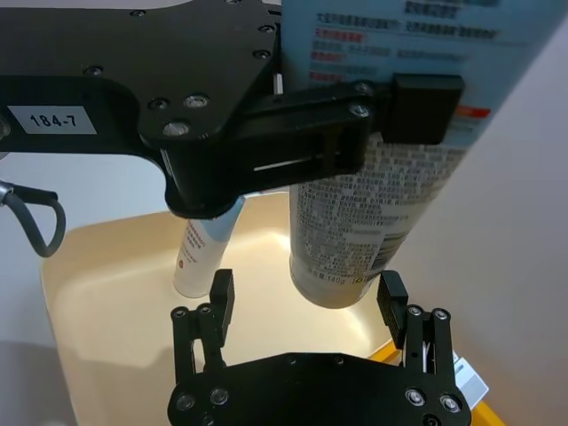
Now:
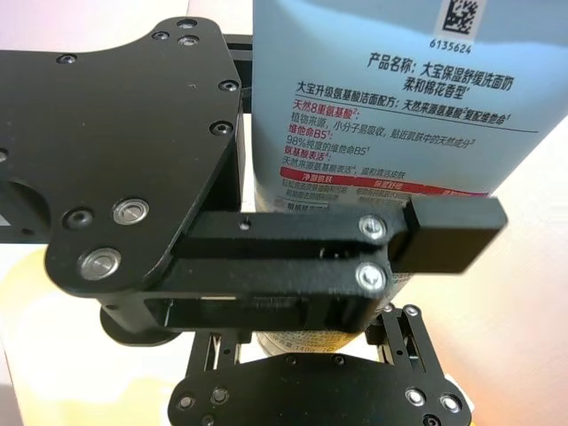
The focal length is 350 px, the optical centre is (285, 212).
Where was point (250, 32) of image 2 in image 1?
hidden
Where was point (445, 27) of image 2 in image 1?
out of view
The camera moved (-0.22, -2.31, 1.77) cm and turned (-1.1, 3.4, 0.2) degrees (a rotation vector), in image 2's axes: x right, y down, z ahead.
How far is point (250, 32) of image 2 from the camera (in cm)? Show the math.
In image 1: hidden, so can't triangulate
Depth ≈ 50.5 cm
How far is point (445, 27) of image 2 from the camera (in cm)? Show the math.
In image 1: out of view, so can't triangulate
Depth ≈ 6.1 cm
